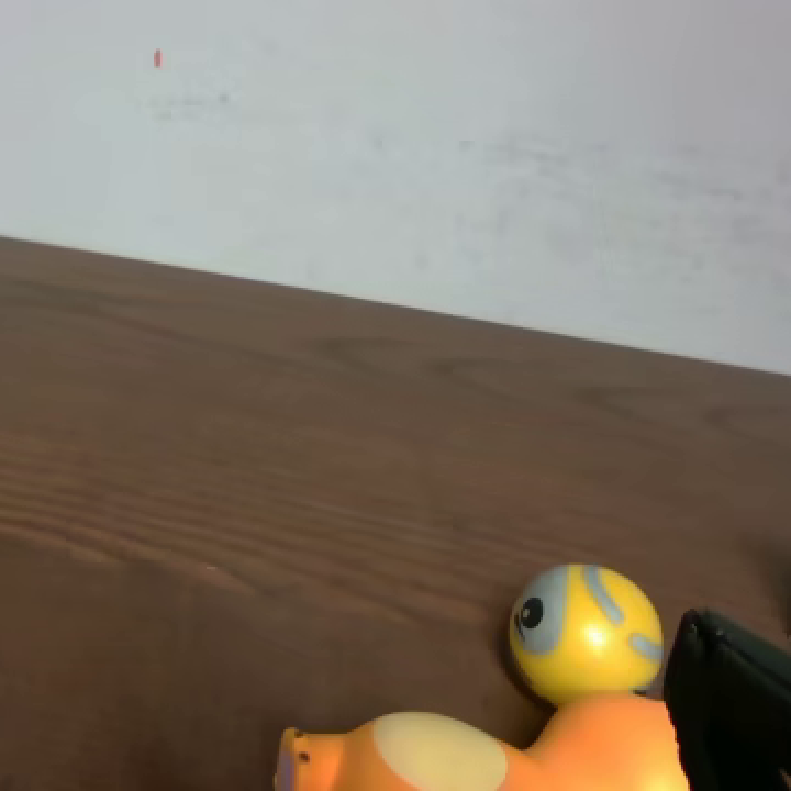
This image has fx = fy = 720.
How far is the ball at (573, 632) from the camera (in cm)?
26.9
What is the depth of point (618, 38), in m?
0.49
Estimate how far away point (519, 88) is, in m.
0.52
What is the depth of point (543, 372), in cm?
54.9
